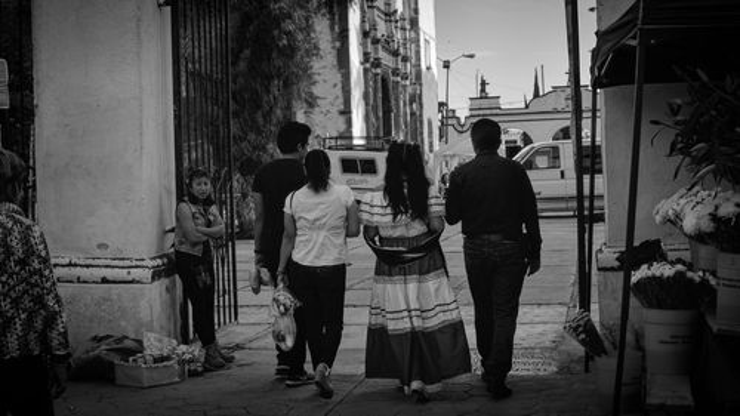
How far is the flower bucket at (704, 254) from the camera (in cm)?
561.7
